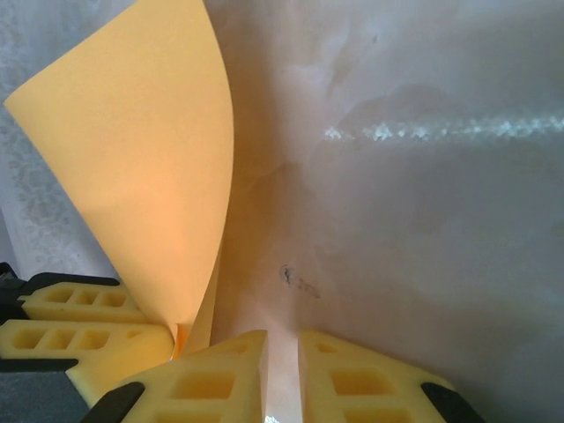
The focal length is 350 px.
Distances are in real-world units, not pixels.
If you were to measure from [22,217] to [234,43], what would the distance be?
438 mm

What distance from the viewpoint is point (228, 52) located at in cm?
8.8

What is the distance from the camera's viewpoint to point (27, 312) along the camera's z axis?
0.144 m

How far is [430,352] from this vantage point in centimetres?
6.7

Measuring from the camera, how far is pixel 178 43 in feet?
0.300

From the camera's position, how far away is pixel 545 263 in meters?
0.051

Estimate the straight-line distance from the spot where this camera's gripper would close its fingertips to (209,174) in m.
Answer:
0.053

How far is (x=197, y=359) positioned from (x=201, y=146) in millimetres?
58

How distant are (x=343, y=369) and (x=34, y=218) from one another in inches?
14.94

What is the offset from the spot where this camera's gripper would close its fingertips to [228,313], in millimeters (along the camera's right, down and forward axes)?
(-19, -2, 25)

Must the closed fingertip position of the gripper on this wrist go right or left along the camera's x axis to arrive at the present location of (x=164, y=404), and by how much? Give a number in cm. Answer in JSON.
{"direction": "left", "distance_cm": 2.0}

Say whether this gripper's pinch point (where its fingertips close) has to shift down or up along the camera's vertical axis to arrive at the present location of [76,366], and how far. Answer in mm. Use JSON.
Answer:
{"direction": "down", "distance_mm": 19}

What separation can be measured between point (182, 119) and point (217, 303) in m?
0.063

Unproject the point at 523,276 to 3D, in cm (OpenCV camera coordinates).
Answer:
(3.7, 0.9, 5.3)

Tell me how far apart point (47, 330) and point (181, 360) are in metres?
0.098

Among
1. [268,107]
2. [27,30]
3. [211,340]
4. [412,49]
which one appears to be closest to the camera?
[412,49]

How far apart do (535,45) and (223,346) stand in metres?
0.078

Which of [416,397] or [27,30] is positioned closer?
[416,397]

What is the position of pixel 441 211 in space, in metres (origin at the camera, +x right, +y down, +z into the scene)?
(0.028, -0.001, 0.060)

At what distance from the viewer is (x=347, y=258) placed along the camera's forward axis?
77 millimetres

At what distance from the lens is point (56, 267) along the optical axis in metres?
0.322

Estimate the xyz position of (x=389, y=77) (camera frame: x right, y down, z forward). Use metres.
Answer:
(0.019, -0.024, 0.061)

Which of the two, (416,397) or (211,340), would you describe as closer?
(416,397)

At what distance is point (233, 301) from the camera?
115 mm

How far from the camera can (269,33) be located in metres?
0.077

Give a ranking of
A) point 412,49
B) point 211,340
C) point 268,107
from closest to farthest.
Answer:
point 412,49 < point 268,107 < point 211,340
